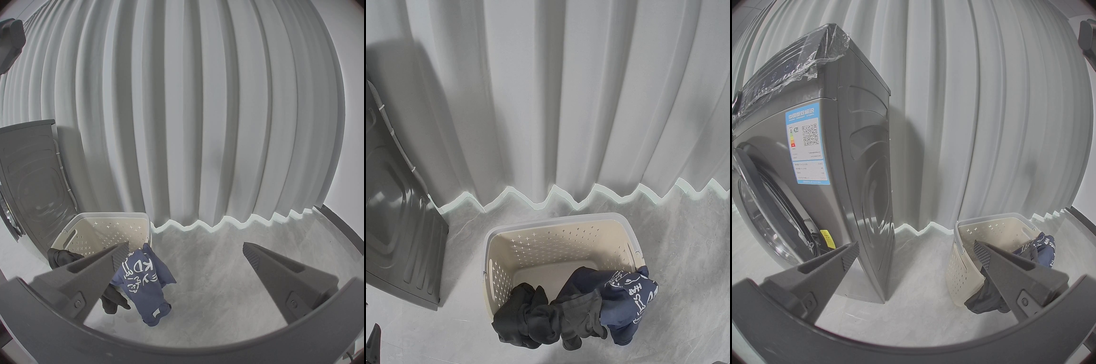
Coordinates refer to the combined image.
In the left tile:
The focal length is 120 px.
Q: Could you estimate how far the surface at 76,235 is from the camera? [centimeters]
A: Somewhere near 42.8 centimeters.
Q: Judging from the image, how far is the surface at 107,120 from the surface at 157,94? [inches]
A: approx 13.2 inches
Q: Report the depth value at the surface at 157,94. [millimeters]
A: I'd say 557 millimeters.
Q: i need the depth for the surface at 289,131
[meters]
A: It's 0.567 meters away.
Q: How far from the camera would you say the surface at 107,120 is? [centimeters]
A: Roughly 61.4 centimeters.
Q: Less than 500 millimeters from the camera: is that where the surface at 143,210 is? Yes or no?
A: no
